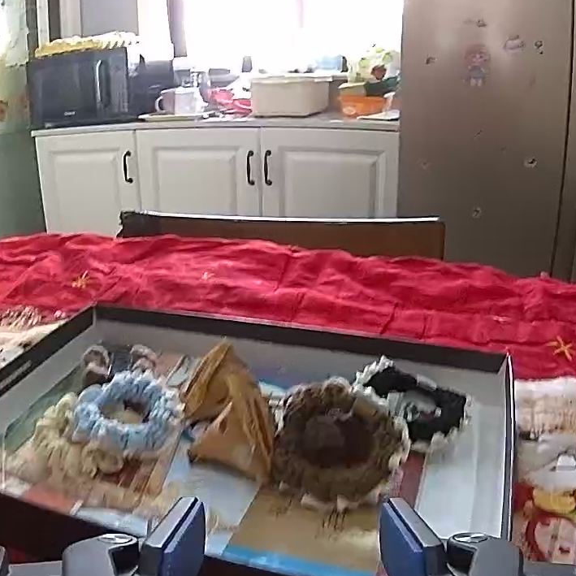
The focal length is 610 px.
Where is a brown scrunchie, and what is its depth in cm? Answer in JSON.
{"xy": [340, 443], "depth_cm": 32.5}
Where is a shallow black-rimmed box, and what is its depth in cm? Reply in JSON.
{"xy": [467, 488], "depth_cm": 31.5}
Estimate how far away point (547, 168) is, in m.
1.259
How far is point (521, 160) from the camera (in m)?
1.270
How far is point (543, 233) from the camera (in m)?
1.327
